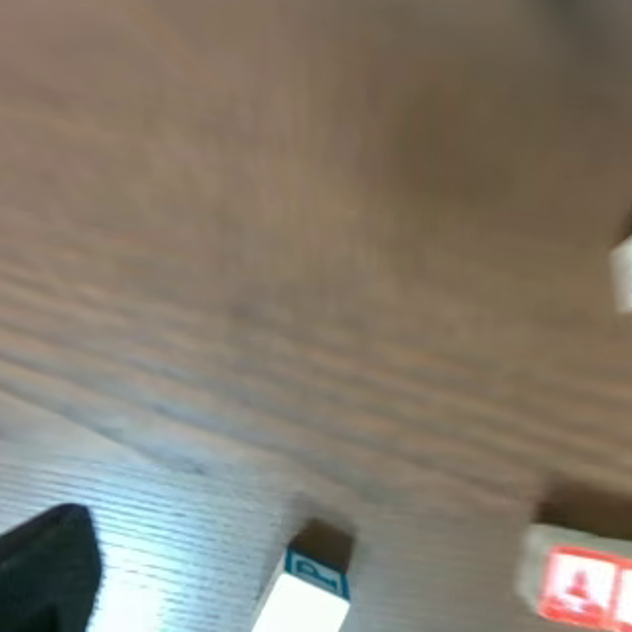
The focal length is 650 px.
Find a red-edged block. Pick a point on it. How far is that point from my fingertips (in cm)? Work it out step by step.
Where the fingertips would meet: at (374, 542), depth ≈ 9.5 cm
Red-edged block: at (607, 591), depth ≈ 26.4 cm
Forward = object depth - fingertip depth = 26.4 - 9.5 = 16.9 cm
Right of the fingertips ≈ 9.4 cm
Down from the fingertips ≈ 8.0 cm
Total distance = √(forward² + right² + down²) = √(16.9² + 9.4² + 8.0²) = 20.9 cm
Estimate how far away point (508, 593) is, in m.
0.29
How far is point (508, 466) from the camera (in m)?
0.29
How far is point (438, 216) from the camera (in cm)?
29.3
